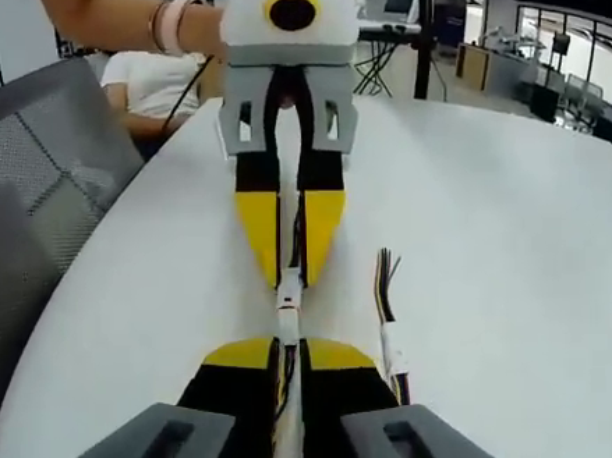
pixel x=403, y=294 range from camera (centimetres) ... 19
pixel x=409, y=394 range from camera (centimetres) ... 14
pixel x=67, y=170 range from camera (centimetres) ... 21
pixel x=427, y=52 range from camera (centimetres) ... 58
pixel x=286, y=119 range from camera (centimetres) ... 44
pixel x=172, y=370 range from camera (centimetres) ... 14
